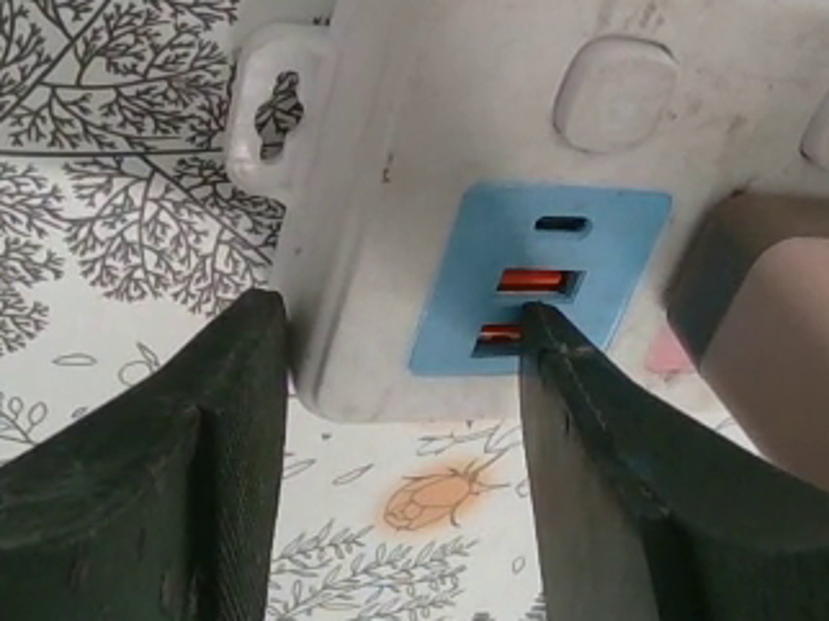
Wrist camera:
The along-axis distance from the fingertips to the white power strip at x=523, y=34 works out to 0.01 m.
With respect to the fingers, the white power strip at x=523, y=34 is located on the right.
